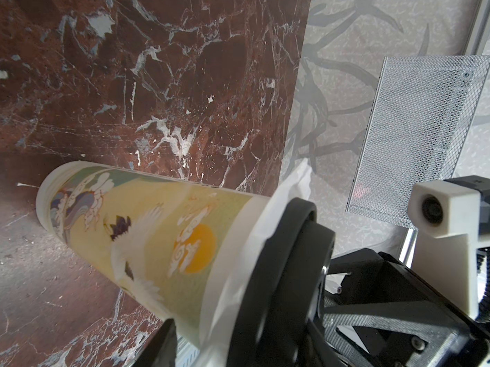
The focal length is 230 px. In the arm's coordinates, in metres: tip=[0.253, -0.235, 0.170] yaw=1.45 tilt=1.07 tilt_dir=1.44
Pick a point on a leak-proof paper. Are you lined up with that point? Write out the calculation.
Leak-proof paper: pixel (292, 184)
Where the gripper would land if lowered straight down: (80, 248)
Offset right in the image ≈ 0.045 m
Offset up in the image ≈ 0.045 m
Image right, in the arm's axes = (cos(yaw), sin(yaw)) = (cos(1.45), sin(1.45)) = (0.121, 0.993)
Image up, in the arm's axes = (-sin(yaw), cos(yaw)) = (-0.993, 0.121)
Move = offset right × image right + offset up × image up = 0.045 × (0.121, 0.993) + 0.045 × (-0.993, 0.121) = (-0.039, 0.050) m
Goal = tip + move = (0.253, -0.235) + (-0.039, 0.050) = (0.214, -0.185) m
Length of the move = √((-0.039)² + 0.050²) = 0.063 m
Lined up (within 0.02 m)? 0.063 ≥ 0.02, so no
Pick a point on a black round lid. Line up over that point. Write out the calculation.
Black round lid: pixel (281, 278)
Where the gripper would land if lowered straight down: (80, 248)
Offset right in the image ≈ 0.009 m
Offset up in the image ≈ 0.027 m (measured parallel to the ground, though from here the point appears below the landing spot)
Image right, in the arm's axes = (cos(yaw), sin(yaw)) = (cos(1.45), sin(1.45)) = (0.121, 0.993)
Image up, in the arm's axes = (-sin(yaw), cos(yaw)) = (-0.993, 0.121)
Move = offset right × image right + offset up × image up = 0.009 × (0.121, 0.993) + 0.027 × (-0.993, 0.121) = (-0.026, 0.012) m
Goal = tip + move = (0.253, -0.235) + (-0.026, 0.012) = (0.227, -0.223) m
Length of the move = √((-0.026)² + 0.012²) = 0.029 m
Lined up before the move (within 0.02 m)? 0.029 ≥ 0.02, so no
